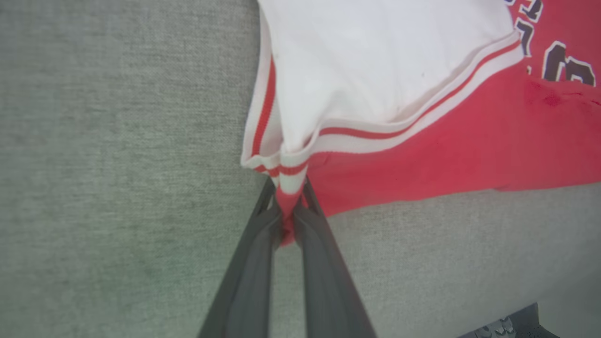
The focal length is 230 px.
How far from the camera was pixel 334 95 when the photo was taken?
0.342 ft

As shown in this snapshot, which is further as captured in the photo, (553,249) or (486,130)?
(553,249)

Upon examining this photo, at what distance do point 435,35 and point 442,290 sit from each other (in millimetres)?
163

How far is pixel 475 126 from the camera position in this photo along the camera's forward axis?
0.452 feet

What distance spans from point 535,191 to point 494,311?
0.103 meters

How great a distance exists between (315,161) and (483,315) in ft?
0.653

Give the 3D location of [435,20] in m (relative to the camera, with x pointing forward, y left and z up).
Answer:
(0.125, -0.076, 0.078)

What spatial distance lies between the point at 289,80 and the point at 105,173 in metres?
0.084

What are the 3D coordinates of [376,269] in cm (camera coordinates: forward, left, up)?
(13.3, -4.5, -6.4)

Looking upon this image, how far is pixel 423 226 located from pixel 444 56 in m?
0.100

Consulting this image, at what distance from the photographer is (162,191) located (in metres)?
0.096

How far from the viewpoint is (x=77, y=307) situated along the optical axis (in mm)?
91

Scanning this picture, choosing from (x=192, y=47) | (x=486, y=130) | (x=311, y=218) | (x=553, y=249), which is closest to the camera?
(x=311, y=218)

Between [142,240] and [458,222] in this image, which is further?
[458,222]

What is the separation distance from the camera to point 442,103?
0.418 feet

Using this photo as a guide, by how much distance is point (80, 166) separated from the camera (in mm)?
87

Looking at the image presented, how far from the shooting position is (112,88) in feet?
0.293

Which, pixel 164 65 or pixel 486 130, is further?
pixel 486 130

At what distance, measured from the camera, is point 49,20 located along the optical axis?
3.25 inches

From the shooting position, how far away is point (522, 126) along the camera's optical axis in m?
0.150

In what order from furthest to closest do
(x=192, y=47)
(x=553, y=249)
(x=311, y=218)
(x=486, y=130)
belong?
1. (x=553, y=249)
2. (x=486, y=130)
3. (x=192, y=47)
4. (x=311, y=218)

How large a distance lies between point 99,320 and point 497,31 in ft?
0.865

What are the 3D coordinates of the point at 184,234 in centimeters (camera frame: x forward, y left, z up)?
(10.1, 5.1, -3.2)
